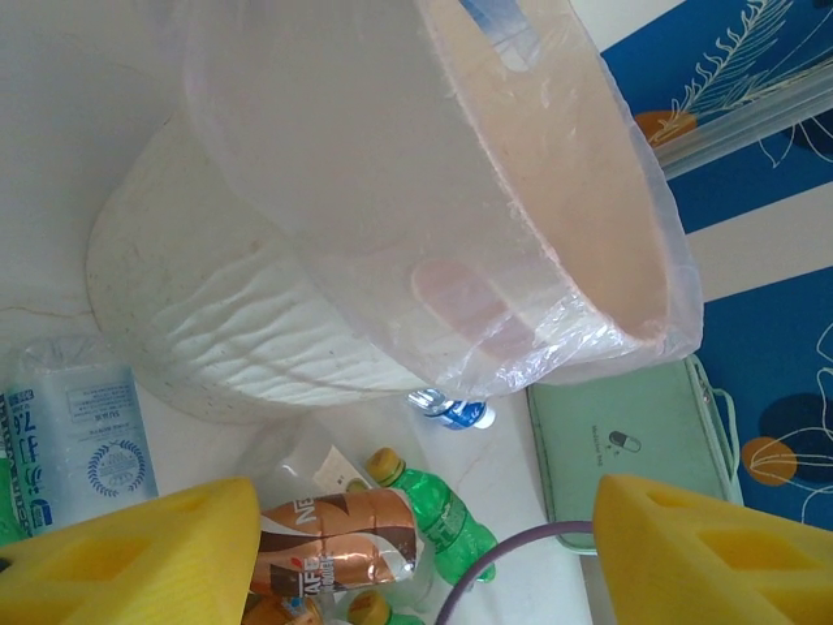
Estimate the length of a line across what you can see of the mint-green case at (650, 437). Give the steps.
True size ≈ 24.4 cm
Edges: (538, 451), (734, 427)
Size in the image = sqrt((734 - 538)^2 + (451 - 427)^2) = 197 px
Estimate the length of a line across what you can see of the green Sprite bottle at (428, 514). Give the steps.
True size ≈ 13.6 cm
Edges: (374, 454), (473, 563)
Size in the image = sqrt((473 - 374)^2 + (563 - 454)^2) = 147 px
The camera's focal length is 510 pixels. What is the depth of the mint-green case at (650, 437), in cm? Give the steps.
Depth = focal length * true size / size in the image = 510 * 24.4 / 197 = 63.2 cm
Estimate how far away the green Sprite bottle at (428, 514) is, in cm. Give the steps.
Depth = focal length * true size / size in the image = 510 * 13.6 / 147 = 47.2 cm
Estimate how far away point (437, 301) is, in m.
0.187
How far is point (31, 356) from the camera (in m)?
0.259
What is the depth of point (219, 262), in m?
0.237
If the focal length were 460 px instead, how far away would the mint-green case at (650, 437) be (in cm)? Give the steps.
Depth = focal length * true size / size in the image = 460 * 24.4 / 197 = 57.0 cm
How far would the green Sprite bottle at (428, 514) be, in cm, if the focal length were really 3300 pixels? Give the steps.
Depth = focal length * true size / size in the image = 3300 * 13.6 / 147 = 305.3 cm
